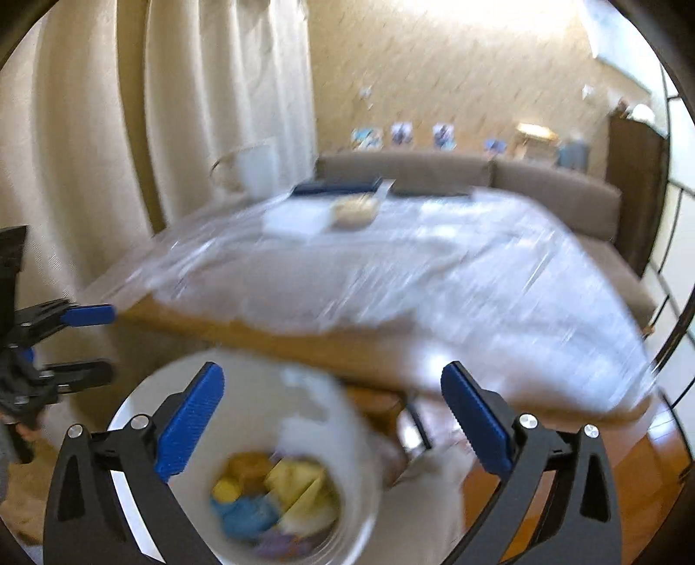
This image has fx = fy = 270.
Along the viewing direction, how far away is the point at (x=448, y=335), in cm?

15.1 centimetres

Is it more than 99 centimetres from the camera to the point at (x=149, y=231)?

nope

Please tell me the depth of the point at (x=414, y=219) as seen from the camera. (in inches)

12.0 inches

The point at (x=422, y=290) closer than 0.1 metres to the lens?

nope

